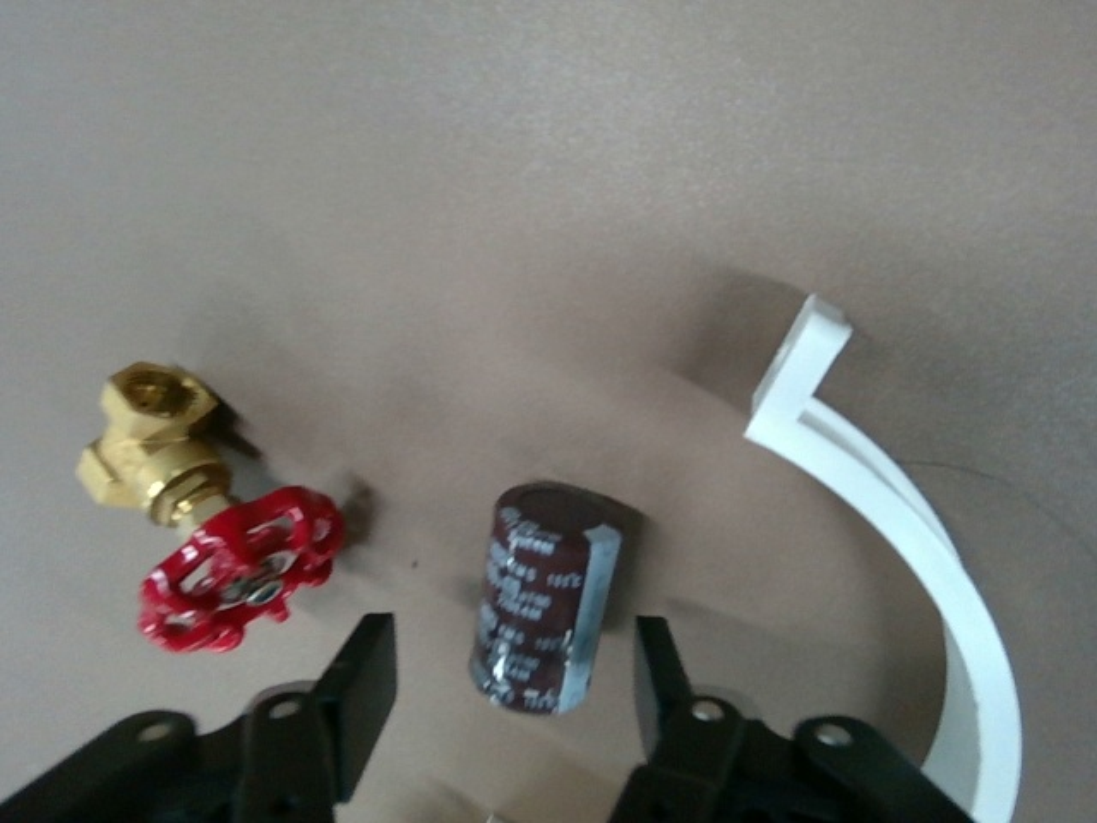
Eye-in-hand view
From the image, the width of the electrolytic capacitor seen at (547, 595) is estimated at 1.1 inches.
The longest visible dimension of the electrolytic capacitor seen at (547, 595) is 2.0 inches.
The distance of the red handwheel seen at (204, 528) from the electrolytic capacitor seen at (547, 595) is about 3.1 inches.
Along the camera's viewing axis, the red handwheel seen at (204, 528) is 5.8 inches out.
